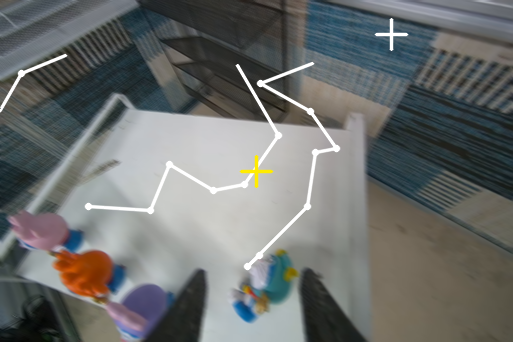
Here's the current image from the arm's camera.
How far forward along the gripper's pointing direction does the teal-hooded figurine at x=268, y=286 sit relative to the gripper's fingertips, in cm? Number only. 2.4
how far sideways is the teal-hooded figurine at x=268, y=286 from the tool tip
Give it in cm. right by 1.1
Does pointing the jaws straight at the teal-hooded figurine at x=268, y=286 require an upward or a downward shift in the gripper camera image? down
